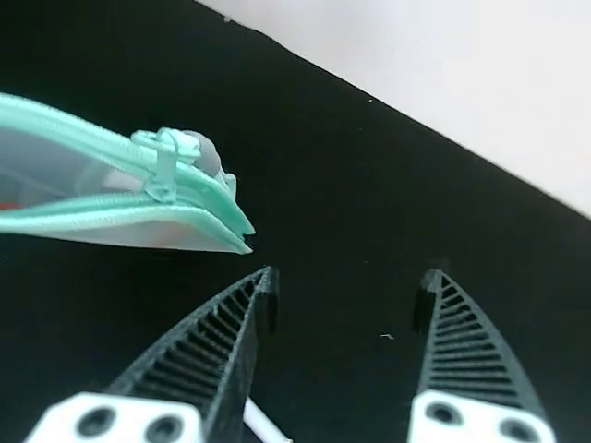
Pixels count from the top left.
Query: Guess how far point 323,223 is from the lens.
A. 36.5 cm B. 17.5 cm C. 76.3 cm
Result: A. 36.5 cm
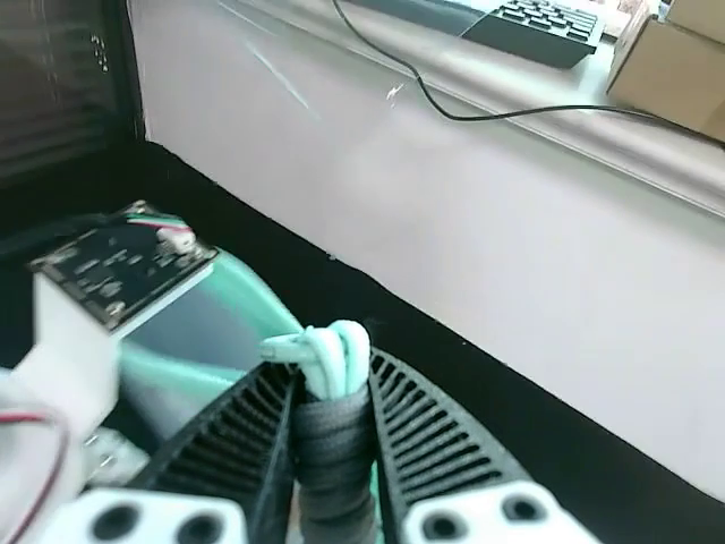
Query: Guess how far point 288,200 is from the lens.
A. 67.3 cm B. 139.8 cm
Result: A. 67.3 cm
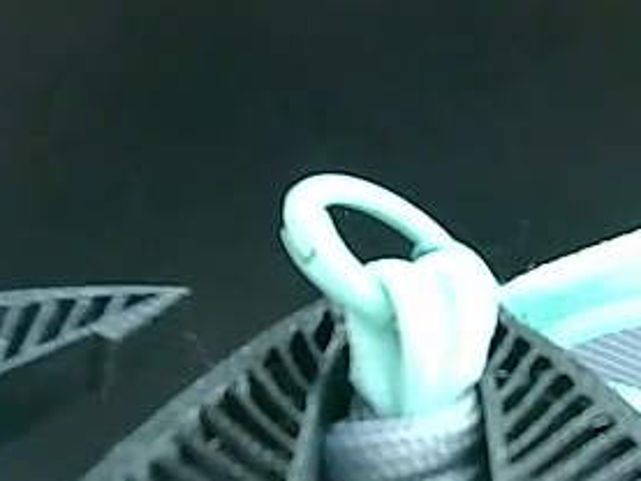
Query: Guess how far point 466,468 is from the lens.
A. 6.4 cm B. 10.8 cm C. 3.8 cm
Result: B. 10.8 cm
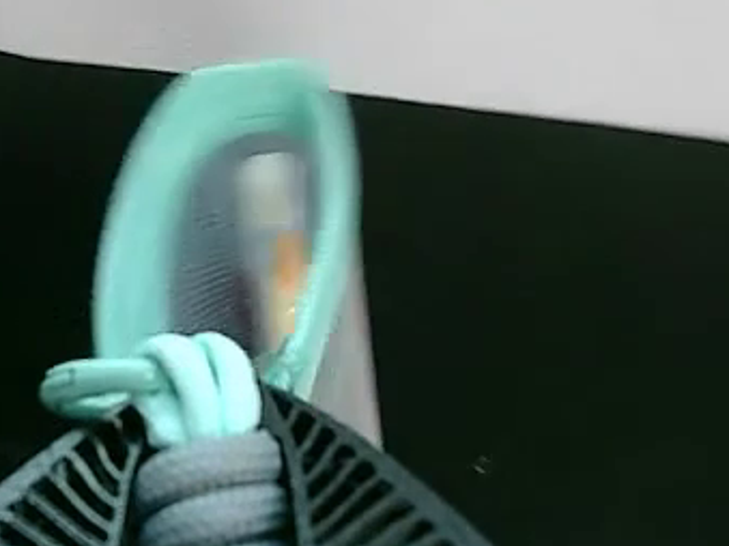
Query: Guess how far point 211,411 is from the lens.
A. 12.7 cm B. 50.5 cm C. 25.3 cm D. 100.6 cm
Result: A. 12.7 cm
